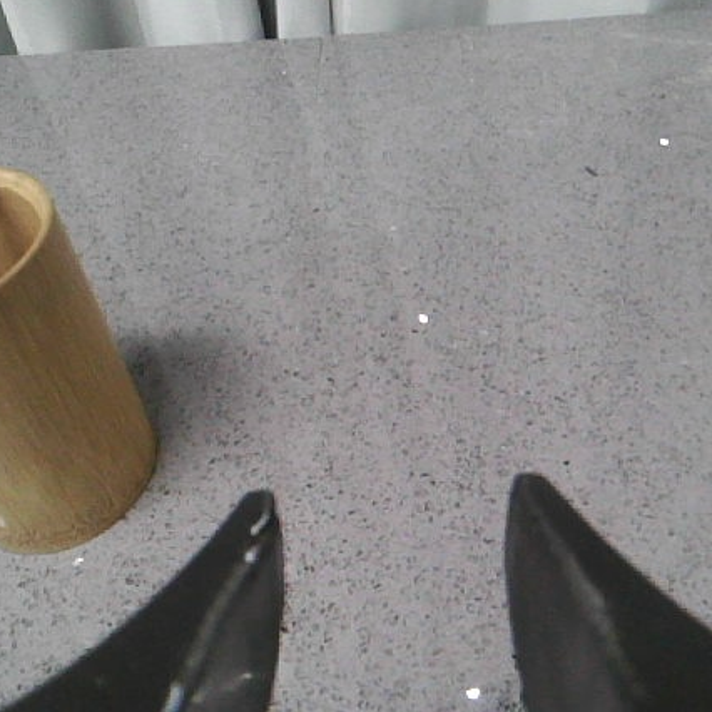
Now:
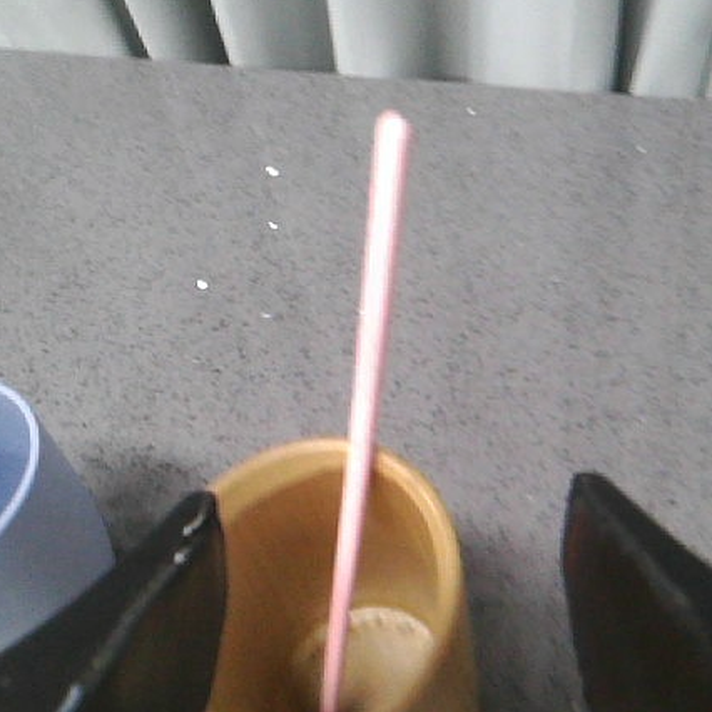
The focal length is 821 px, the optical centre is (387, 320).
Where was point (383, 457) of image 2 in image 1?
out of view
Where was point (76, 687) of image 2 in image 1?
on the gripper
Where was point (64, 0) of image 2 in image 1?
out of view
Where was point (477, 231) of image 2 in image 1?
[151, 143]
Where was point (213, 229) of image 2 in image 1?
out of view
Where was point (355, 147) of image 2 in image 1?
[38, 102]
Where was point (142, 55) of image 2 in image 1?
out of view
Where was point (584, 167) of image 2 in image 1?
[240, 89]
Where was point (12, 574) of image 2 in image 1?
out of view
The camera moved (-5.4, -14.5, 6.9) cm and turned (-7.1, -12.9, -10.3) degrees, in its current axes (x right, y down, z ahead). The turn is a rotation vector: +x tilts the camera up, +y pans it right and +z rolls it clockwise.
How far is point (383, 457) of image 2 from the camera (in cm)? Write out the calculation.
Same point in image 1: out of view, so can't triangulate
Depth ≈ 23.4 cm
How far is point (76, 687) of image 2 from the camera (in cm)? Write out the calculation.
Same point in image 1: it moves with the camera, so can't triangulate
Depth ≈ 6.8 cm
